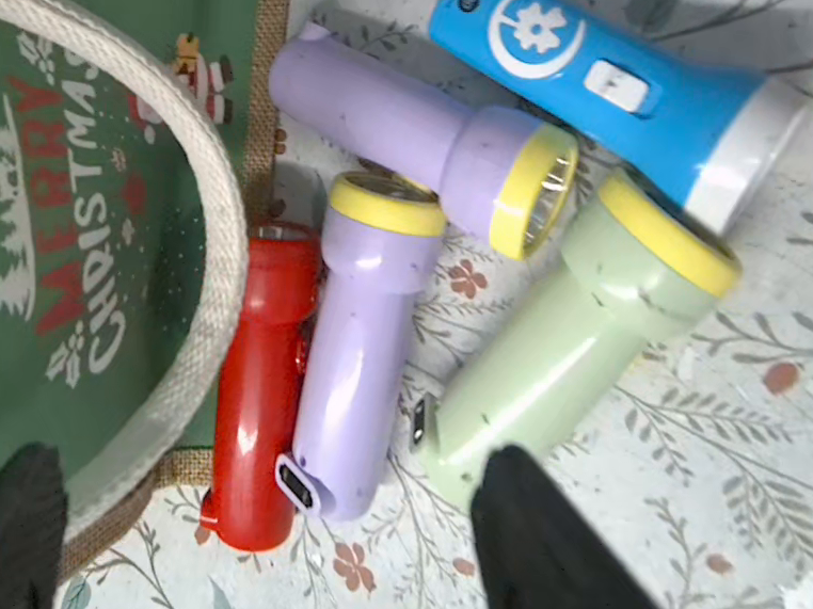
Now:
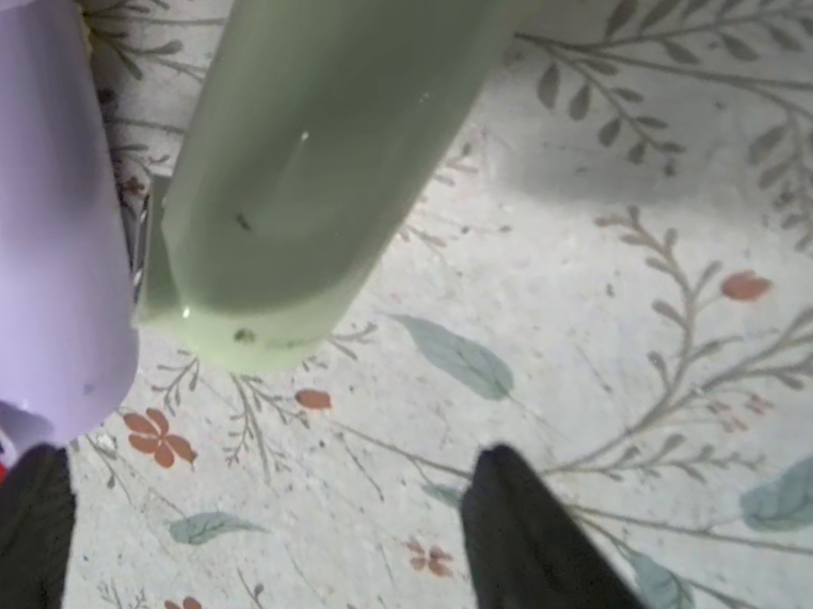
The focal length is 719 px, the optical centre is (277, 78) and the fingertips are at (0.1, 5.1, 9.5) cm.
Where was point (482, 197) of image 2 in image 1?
[589, 468]
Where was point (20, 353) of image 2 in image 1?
[337, 455]
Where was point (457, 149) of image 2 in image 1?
[581, 434]
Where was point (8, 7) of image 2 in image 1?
[401, 293]
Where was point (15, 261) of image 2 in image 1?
[353, 408]
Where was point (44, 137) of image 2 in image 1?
[389, 354]
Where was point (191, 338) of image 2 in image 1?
[433, 474]
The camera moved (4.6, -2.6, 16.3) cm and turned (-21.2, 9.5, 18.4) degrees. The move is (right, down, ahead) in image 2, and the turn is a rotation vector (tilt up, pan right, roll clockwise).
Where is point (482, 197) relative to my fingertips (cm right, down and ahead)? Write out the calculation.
Same point in image 1: (589, 468)
Lens distortion: small, but non-square pixels can throw off triangulation
Depth: about 12.7 cm
Right of the camera = (x - centre x) * depth / focal length = (482 - 277) * 12.7 / 719 = 3.6 cm
Down from the camera = (y - centre y) * depth / focal length = (197 - 78) * 12.7 / 719 = 2.1 cm
From the fingertips = (right, down, depth) - fingertips = (3.6, 2.1, 12.7) - (0.1, 5.1, 9.5) = (3.5, -3.0, 3.2) cm
Would closing now pinch that exact spot? no
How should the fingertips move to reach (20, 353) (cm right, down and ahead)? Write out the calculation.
Same point in image 1: (337, 455)
Lens distortion: small
Without the rotation = (337, 455) rotated by (21.2, -9.5, -18.4) degrees = (281, 146)
Parallax in x = 281 - 20 = 261 px
Pixels from centre = 281 - 277 = 4 px
Depth = (focal length * move right - pixels from centre * move ahead) / parallax = (719 * 4.6 - 4 * 16.3) / 261 = (3307.4 - 65.2) / 261 = 3242.2 / 261 = 12.4 cm
Right of the camera: about -4.4 cm
Down from the camera: about 4.4 cm
From the fingertips = (right, down, depth) - fingertips = (-4.4, 4.4, 12.4) - (0.1, 5.1, 9.5) = (-4.5, -0.7, 2.9) cm
Would closing now pinch that exact spot? no
